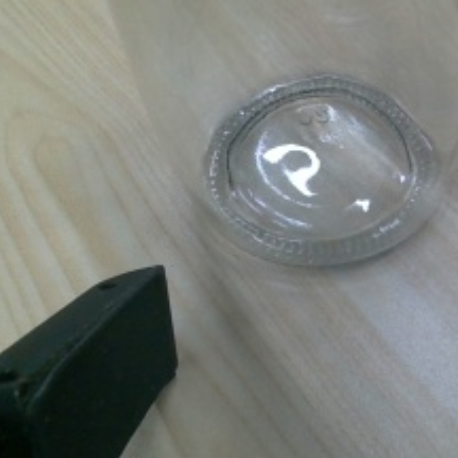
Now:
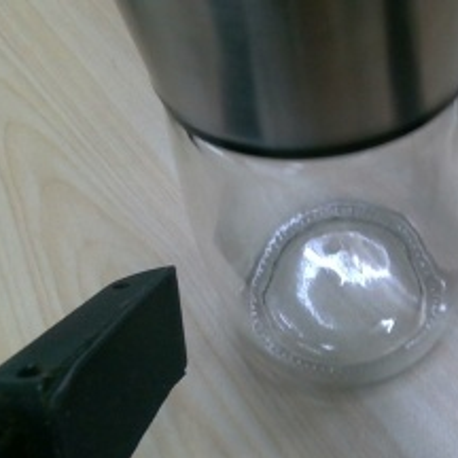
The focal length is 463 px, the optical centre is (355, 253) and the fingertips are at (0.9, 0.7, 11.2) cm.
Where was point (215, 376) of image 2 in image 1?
[166, 257]
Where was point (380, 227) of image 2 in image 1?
[363, 103]
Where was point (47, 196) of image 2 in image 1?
out of view
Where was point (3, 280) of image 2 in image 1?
out of view
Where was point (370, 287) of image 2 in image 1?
[349, 162]
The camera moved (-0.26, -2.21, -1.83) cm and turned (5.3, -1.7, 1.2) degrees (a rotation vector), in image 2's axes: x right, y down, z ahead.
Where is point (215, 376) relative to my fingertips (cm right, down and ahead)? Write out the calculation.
Same point in image 1: (166, 257)
Lens distortion: small
Without the rotation = (166, 257) rotated by (-5.3, 1.7, -1.2) degrees = (181, 303)
Shift in y = 303 - 376 = -73 px
Pixels from centre = 303 - 253 = 50 px
Depth = (focal length * move down - pixels from centre * move ahead) / shift = (463 * (-2.21) - 50 * (-1.83)) / (-73) = (-1023.23 - (-91.5)) / (-73) = -931.73 / (-73) = 12.8 cm
Right of the camera = (x - centre x) * depth / focal length = (215 - 355) * 12.8 / 463 = -3.9 cm
Down from the camera = (y - centre y) * depth / focal length = (376 - 253) * 12.8 / 463 = 3.4 cm
Offset = (right, down, depth) - fingertips = (-3.9, 3.4, 12.8) - (0.9, 0.7, 11.2) = (-4.8, 2.7, 1.6) cm
If I closed now, would that point be between the fingertips? no
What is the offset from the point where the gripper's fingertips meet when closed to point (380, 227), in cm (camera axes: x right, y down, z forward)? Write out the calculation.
Same point in image 1: (363, 103)
Lens distortion: small
Without the rotation = (363, 103) rotated by (-5.3, 1.7, -1.2) degrees = (374, 149)
Shift in y = 149 - 227 = -78 px
Pixels from centre = 149 - 253 = -104 px
Depth = (focal length * move down - pixels from centre * move ahead) / shift = (463 * (-2.21) - (-104) * (-1.83)) / (-78) = (-1023.23 - 190.32) / (-78) = -1213.55 / (-78) = 15.6 cm
Right of the camera = (x - centre x) * depth / focal length = (380 - 355) * 15.6 / 463 = 0.8 cm
Down from the camera = (y - centre y) * depth / focal length = (227 - 253) * 15.6 / 463 = -0.9 cm
Offset = (right, down, depth) - fingertips = (0.8, -0.9, 15.6) - (0.9, 0.7, 11.2) = (-0.1, -1.6, 4.4) cm
If I closed now, would that point be between the fingertips? no
